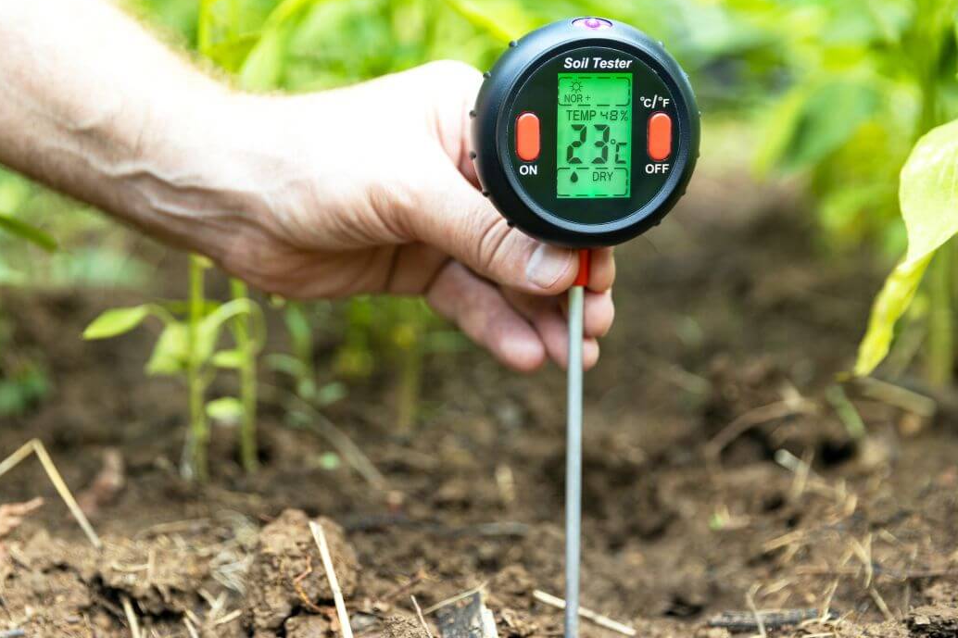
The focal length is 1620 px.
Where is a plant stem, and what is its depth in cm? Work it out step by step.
Position in the image: (195, 375)
Opposite edges: (195, 255), (197, 480)
Apparent span = √((197 − 195)² + (480 − 255)²) = 225 px
Physical span ≈ 8.6 cm
Depth = focal length × physical span / apparent span = 1620 × 8.6 / 225 = 61.9 cm
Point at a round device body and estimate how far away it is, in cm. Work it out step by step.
Position in the image: (586, 131)
Opposite edges: (535, 236), (635, 30)
Apparent span = √((635 − 535)² + (236 − 30)²) = 229 px
Physical span ≈ 6.9 cm
Depth = focal length × physical span / apparent span = 1620 × 6.9 / 229 = 48.8 cm
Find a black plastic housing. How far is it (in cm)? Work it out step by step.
Position in the image: (501, 130)
Opposite edges: (525, 231), (628, 25)
Apparent span = √((628 − 525)² + (231 − 25)²) = 230 px
Physical span ≈ 6.9 cm
Depth = focal length × physical span / apparent span = 1620 × 6.9 / 230 = 48.6 cm
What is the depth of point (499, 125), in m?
0.479
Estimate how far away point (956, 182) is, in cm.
49.9
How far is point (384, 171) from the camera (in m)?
0.525
